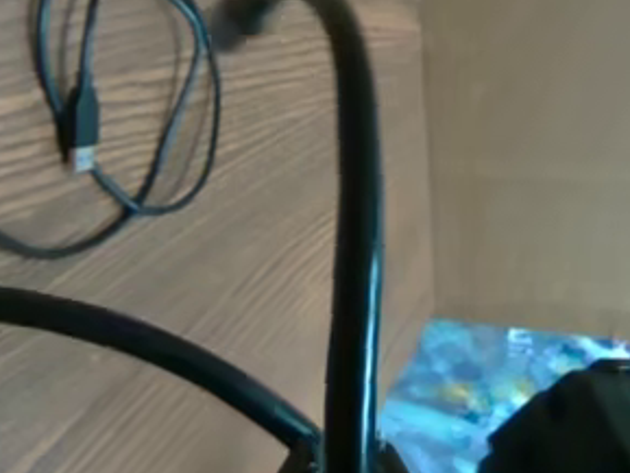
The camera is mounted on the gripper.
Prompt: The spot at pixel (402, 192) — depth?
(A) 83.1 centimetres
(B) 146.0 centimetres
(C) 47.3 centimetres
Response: (A)

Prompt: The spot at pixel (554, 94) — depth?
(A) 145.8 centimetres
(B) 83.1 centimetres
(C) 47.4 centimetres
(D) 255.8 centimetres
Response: (B)

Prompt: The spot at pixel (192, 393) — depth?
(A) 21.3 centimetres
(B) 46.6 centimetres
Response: (B)

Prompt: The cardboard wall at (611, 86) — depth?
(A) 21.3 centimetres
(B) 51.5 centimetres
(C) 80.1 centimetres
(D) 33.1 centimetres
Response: (C)

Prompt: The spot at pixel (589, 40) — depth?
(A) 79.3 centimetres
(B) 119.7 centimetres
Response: (A)

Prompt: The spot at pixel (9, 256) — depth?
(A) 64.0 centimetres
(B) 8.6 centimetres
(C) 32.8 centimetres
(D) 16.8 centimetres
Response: (C)

